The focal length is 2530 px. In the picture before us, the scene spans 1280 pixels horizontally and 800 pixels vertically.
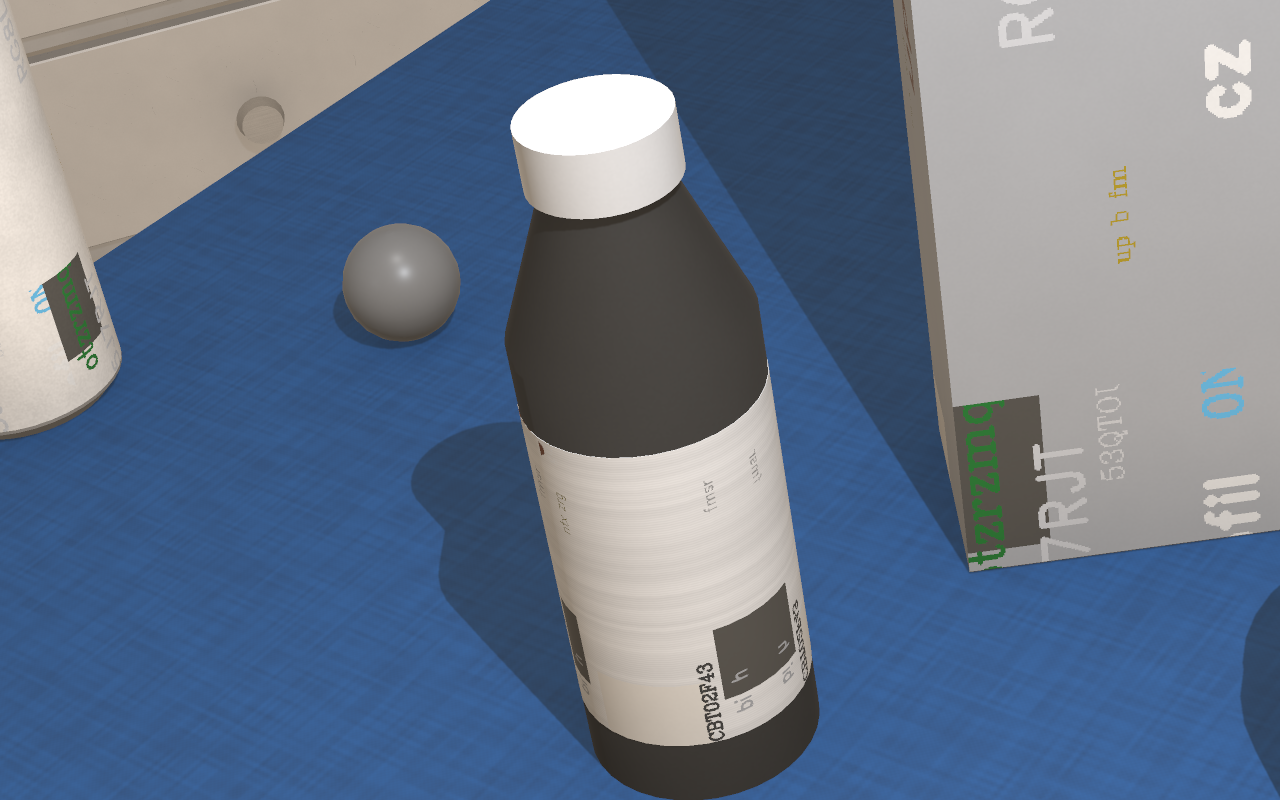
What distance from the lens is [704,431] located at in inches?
18.37

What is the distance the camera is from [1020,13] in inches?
19.07

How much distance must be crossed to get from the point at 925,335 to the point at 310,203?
0.207 m

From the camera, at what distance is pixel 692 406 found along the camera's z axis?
1.518 feet

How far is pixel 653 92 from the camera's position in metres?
0.457

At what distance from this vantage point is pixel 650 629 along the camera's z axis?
1.606 ft

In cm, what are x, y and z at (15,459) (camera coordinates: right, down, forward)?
(-16.3, 1.6, 66.0)

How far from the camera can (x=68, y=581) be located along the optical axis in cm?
61.1

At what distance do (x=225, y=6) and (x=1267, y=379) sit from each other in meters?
1.011

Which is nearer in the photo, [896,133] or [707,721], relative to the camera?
[707,721]

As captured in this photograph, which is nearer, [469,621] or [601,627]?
[601,627]

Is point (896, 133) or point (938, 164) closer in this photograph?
point (938, 164)

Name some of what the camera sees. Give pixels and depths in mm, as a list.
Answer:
- bottle (655, 452): 466 mm

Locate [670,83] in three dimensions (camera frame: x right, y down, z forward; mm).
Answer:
(9, -98, 779)

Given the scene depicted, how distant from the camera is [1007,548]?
1.826 ft

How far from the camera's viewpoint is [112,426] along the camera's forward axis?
666 millimetres

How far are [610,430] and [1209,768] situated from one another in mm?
140

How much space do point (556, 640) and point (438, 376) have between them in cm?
11.9
